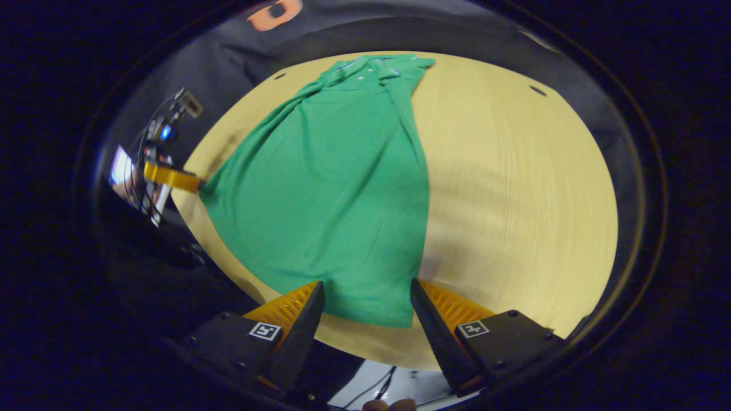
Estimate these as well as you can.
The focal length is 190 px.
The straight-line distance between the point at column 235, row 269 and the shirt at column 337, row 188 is 192 mm.
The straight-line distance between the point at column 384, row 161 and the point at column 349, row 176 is 41 mm.
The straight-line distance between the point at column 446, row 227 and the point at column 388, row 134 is 132 mm.
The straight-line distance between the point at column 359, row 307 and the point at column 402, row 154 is 174 mm.
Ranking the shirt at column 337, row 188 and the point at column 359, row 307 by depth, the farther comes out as the shirt at column 337, row 188.
